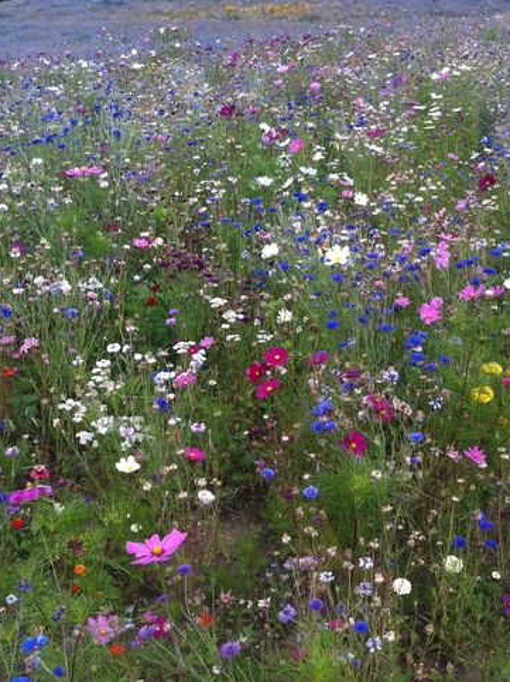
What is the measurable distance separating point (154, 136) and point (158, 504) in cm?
357

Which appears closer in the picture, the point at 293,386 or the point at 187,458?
the point at 187,458

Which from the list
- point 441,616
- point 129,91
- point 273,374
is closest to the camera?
point 441,616

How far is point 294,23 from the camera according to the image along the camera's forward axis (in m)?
16.9

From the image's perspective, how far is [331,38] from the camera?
10557 mm

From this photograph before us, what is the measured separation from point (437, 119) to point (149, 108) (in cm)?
238

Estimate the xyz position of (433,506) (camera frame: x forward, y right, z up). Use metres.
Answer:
(2.51, 0.59, -0.55)

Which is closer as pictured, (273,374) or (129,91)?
(273,374)

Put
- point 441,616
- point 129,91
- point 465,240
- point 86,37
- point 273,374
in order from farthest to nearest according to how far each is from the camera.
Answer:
point 86,37, point 129,91, point 465,240, point 273,374, point 441,616

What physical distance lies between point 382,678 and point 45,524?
3.79 feet

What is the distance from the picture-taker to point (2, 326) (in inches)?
130

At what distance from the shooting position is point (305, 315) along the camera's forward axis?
3.42 metres

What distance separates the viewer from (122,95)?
6864mm

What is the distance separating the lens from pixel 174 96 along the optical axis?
6.59 m

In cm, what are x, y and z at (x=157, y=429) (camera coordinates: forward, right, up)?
(254, -33, -30)

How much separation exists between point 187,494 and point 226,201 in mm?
2703

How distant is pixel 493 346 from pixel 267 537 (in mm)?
1295

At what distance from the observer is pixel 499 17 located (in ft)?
47.1

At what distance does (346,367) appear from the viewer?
2.81m

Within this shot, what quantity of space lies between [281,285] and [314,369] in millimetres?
1009

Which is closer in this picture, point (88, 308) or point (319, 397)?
point (319, 397)

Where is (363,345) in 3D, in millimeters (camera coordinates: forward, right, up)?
(3140, 454, -18)

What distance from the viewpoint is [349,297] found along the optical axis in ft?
10.7
